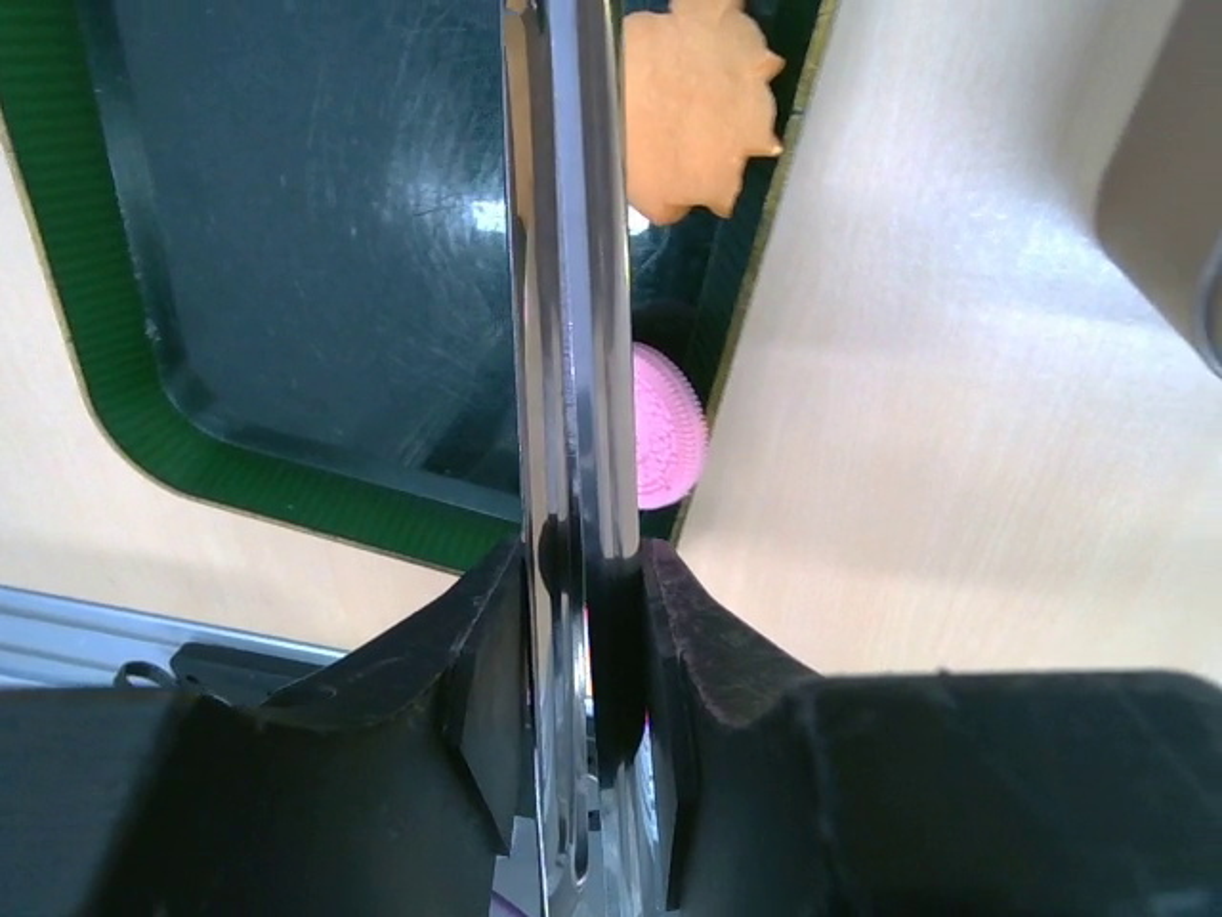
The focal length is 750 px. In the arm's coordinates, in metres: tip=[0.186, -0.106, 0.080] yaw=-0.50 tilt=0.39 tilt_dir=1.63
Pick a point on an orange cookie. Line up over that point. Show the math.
Orange cookie: pixel (701, 67)
Going straight down, the gripper lands at: (587, 550)
Offset right in the picture ≈ 0.014 m
Offset up in the picture ≈ 0.083 m
Picture right, in the arm's axes = (cos(yaw), sin(yaw)) = (cos(-0.50), sin(-0.50)) = (0.878, -0.479)
Picture up, in the arm's axes = (-sin(yaw), cos(yaw)) = (0.479, 0.878)
Move = offset right · picture right + offset up · picture up = 0.014 · (0.878, -0.479) + 0.083 · (0.479, 0.878) = (0.052, 0.066) m
Target = tip + move = (0.186, -0.106) + (0.052, 0.066) = (0.238, -0.040) m
Length of the move = √(0.052² + 0.066²) = 0.084 m
Lined up to begin with (within 0.02 m)? 0.084 ≥ 0.02, so no
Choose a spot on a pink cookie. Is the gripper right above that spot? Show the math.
Pink cookie: pixel (673, 430)
Going straight down, the gripper lands at: (587, 550)
Offset right in the picture ≈ 0.011 m
Offset up in the picture ≈ 0.006 m
Picture right, in the arm's axes = (cos(yaw), sin(yaw)) = (cos(-0.50), sin(-0.50)) = (0.878, -0.479)
Picture up, in the arm's axes = (-sin(yaw), cos(yaw)) = (0.479, 0.878)
Move = offset right · picture right + offset up · picture up = 0.011 · (0.878, -0.479) + 0.006 · (0.479, 0.878) = (0.013, 0.000) m
Target = tip + move = (0.186, -0.106) + (0.013, 0.000) = (0.199, -0.106) m
Length of the move = √(0.013² + 0.000²) = 0.013 m
Lined up (within 0.02 m)? 0.013 < 0.02, so yes
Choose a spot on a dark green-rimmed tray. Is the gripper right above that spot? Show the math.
Dark green-rimmed tray: pixel (264, 182)
Going straight down, the gripper lands at: (587, 550)
Offset right in the picture ≈ -0.096 m
Offset up in the picture ≈ 0.056 m
Picture right, in the arm's axes = (cos(yaw), sin(yaw)) = (cos(-0.50), sin(-0.50)) = (0.878, -0.479)
Picture up, in the arm's axes = (-sin(yaw), cos(yaw)) = (0.479, 0.878)
Move = offset right · picture right + offset up · picture up = -0.096 · (0.878, -0.479) + 0.056 · (0.479, 0.878) = (-0.057, 0.095) m
Target = tip + move = (0.186, -0.106) + (-0.057, 0.095) = (0.129, -0.011) m
Length of the move = √((-0.057)² + 0.095²) = 0.111 m
Lined up (within 0.02 m)? 0.111 ≥ 0.02, so no
